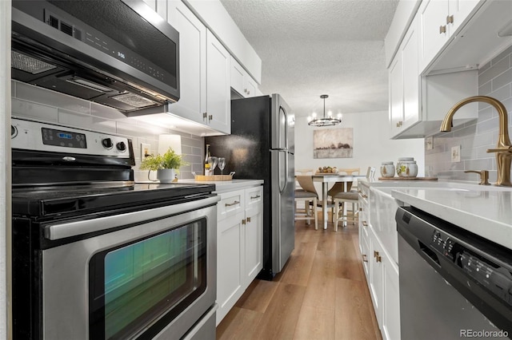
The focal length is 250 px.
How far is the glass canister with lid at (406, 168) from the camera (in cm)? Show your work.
Endpoints: (396, 167), (417, 167)
True span ≈ 18.3 cm
Span in pixels = 417 - 396 = 21 px
Depth = focal length * true span / span in pixels = 250 * 18.3 / 21 = 217.9 cm
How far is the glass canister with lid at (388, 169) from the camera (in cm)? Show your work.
Endpoints: (388, 161), (388, 177)
True span ≈ 14.8 cm
Span in pixels = 177 - 161 = 16 px
Depth = focal length * true span / span in pixels = 250 * 14.8 / 16 = 231.2 cm
